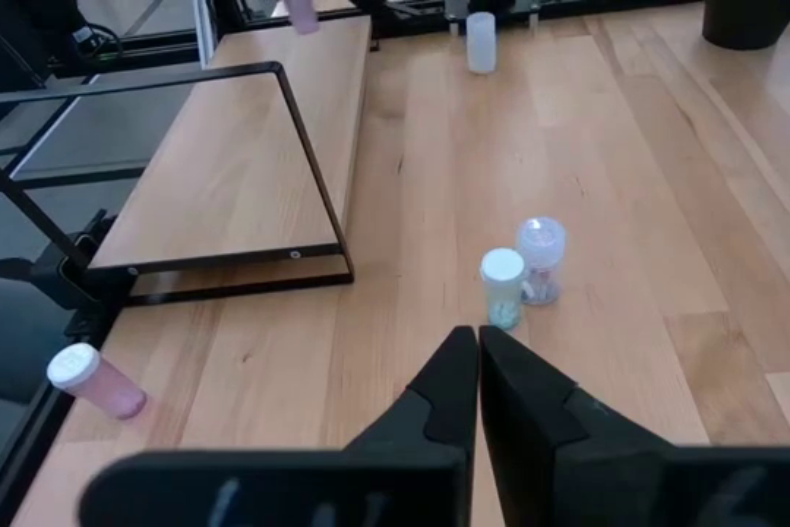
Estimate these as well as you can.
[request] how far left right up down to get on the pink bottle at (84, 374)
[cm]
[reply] 22.7 left, then 10.7 down
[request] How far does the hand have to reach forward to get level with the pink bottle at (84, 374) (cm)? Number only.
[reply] 14.5
